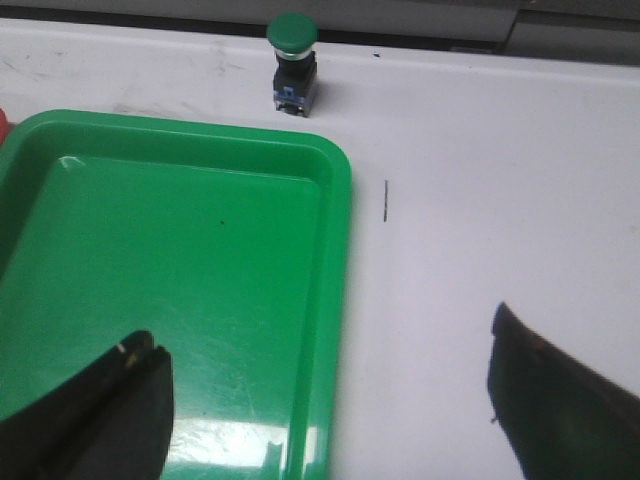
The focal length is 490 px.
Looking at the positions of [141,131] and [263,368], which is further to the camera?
[141,131]

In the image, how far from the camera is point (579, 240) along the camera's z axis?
1.221ft

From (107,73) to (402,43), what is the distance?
0.272 meters

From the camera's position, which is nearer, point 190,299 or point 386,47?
point 190,299

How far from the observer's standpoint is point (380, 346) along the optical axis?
332 millimetres

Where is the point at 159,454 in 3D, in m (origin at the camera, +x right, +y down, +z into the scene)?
(-0.035, 0.051, 0.111)

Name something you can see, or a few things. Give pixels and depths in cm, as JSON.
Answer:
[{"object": "green tray", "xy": [335, 251], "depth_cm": 33.4}]

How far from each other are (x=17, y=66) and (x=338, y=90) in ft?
0.949

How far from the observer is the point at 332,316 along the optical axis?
31.2 centimetres

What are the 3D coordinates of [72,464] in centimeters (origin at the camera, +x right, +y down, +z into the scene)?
(-3.7, 3.6, 7.5)

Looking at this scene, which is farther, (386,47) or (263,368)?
(386,47)

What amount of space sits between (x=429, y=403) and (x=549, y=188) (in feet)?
0.652

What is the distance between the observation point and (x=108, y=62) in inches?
17.74

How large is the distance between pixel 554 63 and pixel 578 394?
1.486 ft

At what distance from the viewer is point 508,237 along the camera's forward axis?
37.3 cm

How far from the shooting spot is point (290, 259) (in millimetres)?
359

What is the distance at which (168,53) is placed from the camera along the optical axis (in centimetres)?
45.8

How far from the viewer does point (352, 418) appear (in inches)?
12.21
